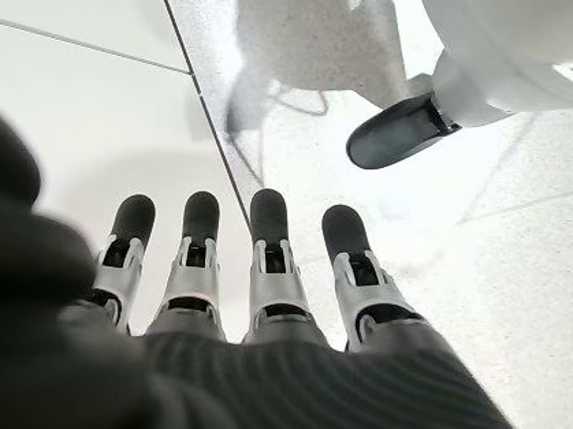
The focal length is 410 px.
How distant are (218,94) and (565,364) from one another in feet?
1.858

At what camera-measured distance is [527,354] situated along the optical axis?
59.5cm

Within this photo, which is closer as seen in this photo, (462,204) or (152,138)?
(152,138)

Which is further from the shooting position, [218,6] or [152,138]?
[218,6]

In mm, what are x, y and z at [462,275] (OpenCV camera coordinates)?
(221, 78, 583)

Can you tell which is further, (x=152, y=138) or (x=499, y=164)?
(x=499, y=164)

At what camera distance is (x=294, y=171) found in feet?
1.893

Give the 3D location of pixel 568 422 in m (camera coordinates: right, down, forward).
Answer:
(0.356, 0.269, 0.605)

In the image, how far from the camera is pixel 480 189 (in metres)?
0.560

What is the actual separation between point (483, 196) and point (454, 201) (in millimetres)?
31

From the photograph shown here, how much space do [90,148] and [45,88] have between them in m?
0.052

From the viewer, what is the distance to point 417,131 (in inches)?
20.29

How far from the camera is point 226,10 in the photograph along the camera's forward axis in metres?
0.539

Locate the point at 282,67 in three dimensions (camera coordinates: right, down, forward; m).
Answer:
(-0.007, -0.197, 0.551)

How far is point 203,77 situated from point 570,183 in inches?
18.45

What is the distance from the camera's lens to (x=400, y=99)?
547mm

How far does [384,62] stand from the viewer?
53.9cm

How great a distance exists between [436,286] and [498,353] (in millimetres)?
116

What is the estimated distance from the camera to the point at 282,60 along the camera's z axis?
54.9 cm

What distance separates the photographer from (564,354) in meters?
0.588

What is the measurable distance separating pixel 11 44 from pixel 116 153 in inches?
4.35
